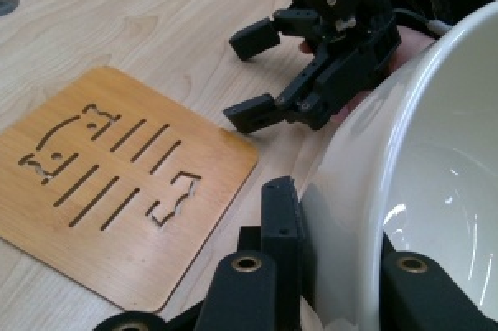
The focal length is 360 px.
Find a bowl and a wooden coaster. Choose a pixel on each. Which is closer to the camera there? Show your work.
Bowl: at (470, 167), depth ≈ 17.4 cm
Wooden coaster: at (104, 183), depth ≈ 21.9 cm
Compare the depths: 17.4 < 21.9
Closer: bowl
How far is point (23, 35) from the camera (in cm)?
26.8
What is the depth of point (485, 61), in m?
0.133
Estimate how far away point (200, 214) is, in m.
0.227
